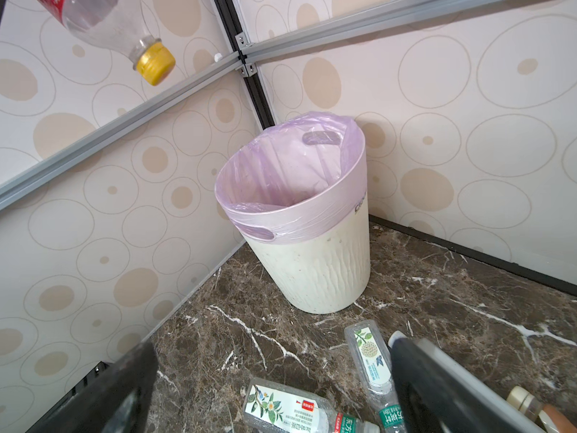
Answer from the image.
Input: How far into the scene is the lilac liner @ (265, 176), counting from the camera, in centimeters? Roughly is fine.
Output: roughly 55 centimeters
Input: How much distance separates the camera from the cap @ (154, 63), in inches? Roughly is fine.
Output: roughly 7 inches
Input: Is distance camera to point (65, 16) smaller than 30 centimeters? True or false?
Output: true
